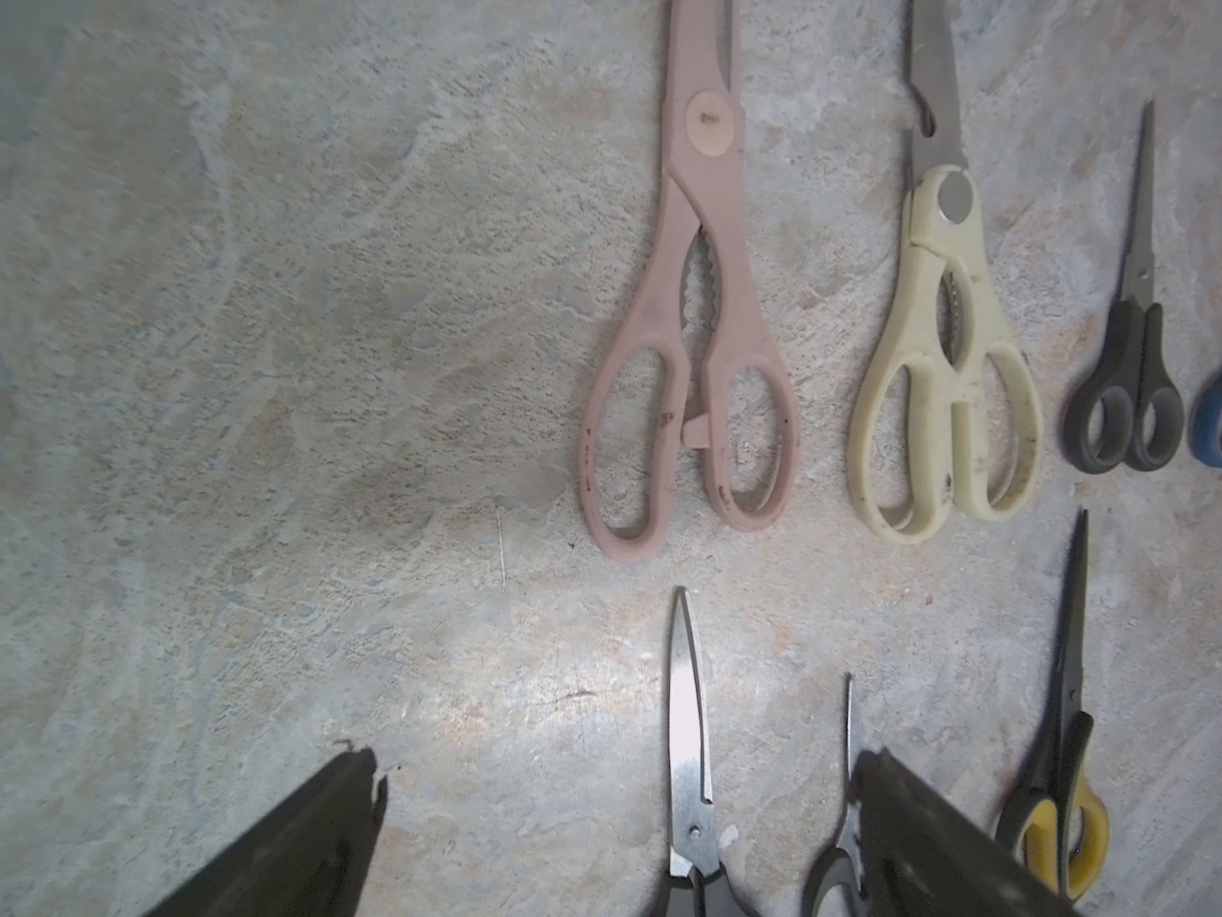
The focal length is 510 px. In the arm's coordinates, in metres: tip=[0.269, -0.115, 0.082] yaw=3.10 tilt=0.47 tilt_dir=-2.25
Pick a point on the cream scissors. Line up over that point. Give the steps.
Cream scissors: at (940, 205)
Going straight down, the gripper lands at: (555, 629)
Gap right in the image: about 0.127 m
Gap up in the image: about 0.127 m
Image right, in the arm's axes = (cos(yaw), sin(yaw)) = (cos(3.10), sin(3.10)) = (-0.999, 0.042)
Image up, in the arm's axes = (-sin(yaw), cos(yaw)) = (-0.042, -0.999)
Move = gap right * image right + gap up * image up = 0.127 * (-0.999, 0.042) + 0.127 * (-0.042, -0.999) = (-0.132, -0.122) m
New position = tip + move = (0.269, -0.115) + (-0.132, -0.122) = (0.137, -0.237) m
Length of the move = sqrt((-0.132)^2 + (-0.122)^2) = 0.180 m
Lined up before the move (within 0.02 m)? 0.180 >= 0.02, so no
